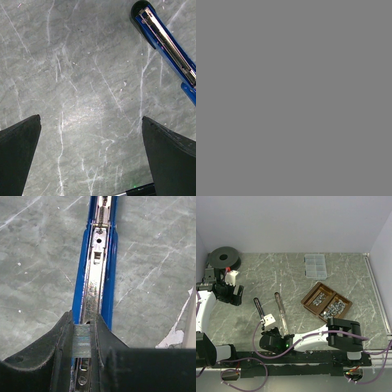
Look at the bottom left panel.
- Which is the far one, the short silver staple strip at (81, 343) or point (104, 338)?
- the short silver staple strip at (81, 343)
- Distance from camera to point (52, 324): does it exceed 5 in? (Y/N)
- Y
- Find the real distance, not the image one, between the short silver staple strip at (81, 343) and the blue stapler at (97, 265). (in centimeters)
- 6.6 cm
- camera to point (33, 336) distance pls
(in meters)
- 0.195 m
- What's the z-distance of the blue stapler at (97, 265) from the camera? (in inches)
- 7.1 in
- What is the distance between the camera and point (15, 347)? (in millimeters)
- 193 mm
